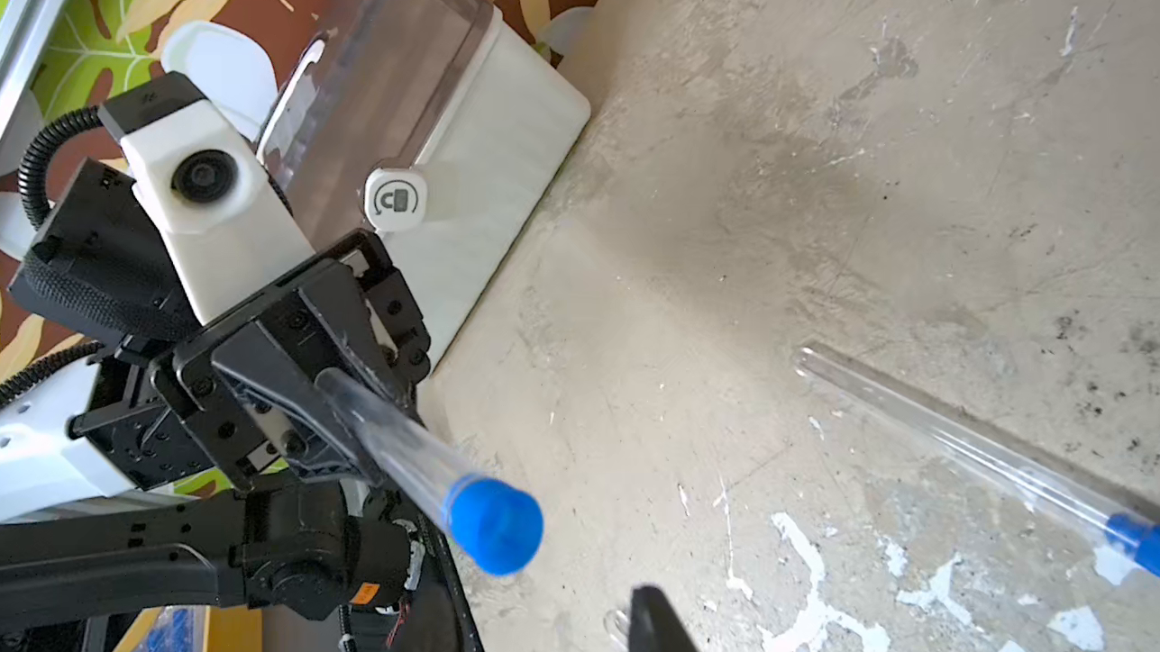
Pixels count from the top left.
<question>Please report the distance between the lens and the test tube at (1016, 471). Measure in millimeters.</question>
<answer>252mm.</answer>
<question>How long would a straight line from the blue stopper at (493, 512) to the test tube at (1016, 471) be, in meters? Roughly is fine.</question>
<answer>0.25m.</answer>
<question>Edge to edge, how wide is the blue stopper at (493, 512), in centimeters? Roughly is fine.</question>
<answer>2cm.</answer>
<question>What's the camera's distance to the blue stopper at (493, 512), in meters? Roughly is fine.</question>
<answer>0.12m.</answer>
